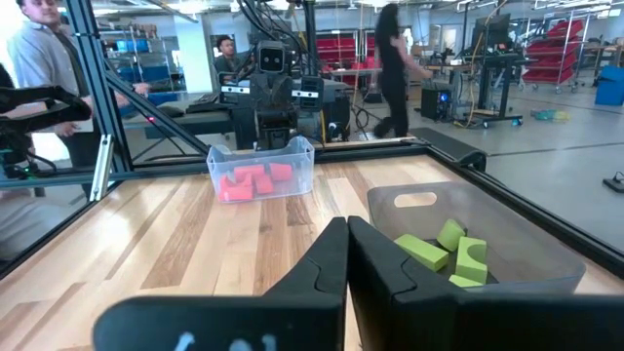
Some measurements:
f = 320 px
Which sits in front relative to the camera, pixel [488, 215] or pixel [402, 161]? Tell me briefly.

Pixel [488, 215] is nearer the lens.

hey which is further back, pixel [564, 28] or pixel [520, 299]
Tell me briefly.

Pixel [564, 28] lies farther out.

Straight-line distance, pixel [520, 299] to pixel [219, 104]? Tell me briefly.

Somewhere around 124.3 cm.

camera to pixel [219, 104] distance pls
Tell me briefly.

It's 118.3 cm away.

Which is closer to where the photo was taken from, pixel [483, 227] or pixel [482, 41]? Tell me briefly.

Pixel [483, 227] sits closer.

How far apart, point to point, are pixel [402, 161] and pixel [564, 28]? Tell me briefly.

About 569.5 cm apart.

Tell me how far it is between pixel [483, 227] and pixel [482, 41]. Tell me briefly.

Estimated: 482.4 cm.

